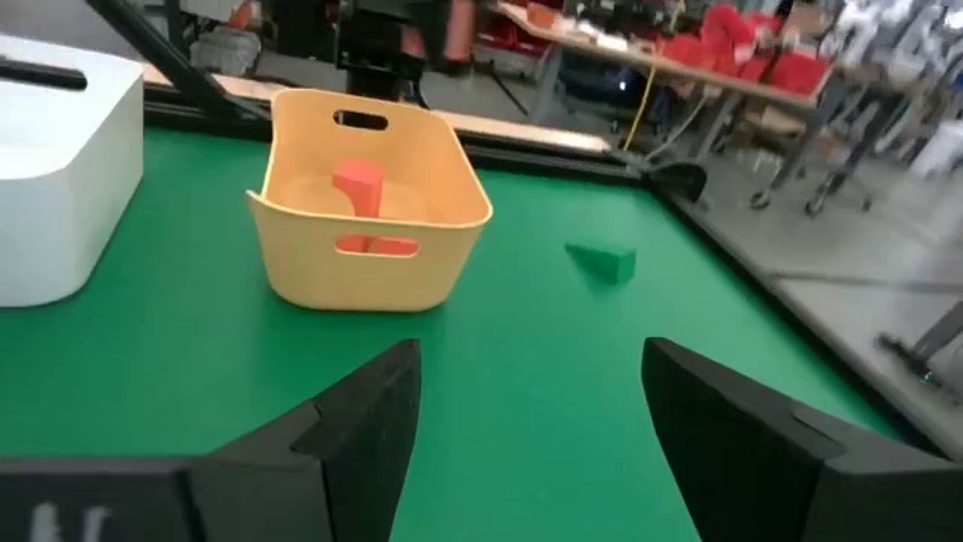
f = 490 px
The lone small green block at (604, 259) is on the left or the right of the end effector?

Right, I think.

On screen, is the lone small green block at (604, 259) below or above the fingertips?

In the photo, the lone small green block at (604, 259) is above the fingertips.

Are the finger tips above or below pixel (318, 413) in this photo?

The finger tips appear above pixel (318, 413) in the photo.

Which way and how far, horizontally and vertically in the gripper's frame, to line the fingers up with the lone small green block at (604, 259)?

Move 9.4 centimeters to the right and 8.3 centimeters down.

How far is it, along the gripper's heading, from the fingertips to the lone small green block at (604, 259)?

30.5 centimeters ahead.

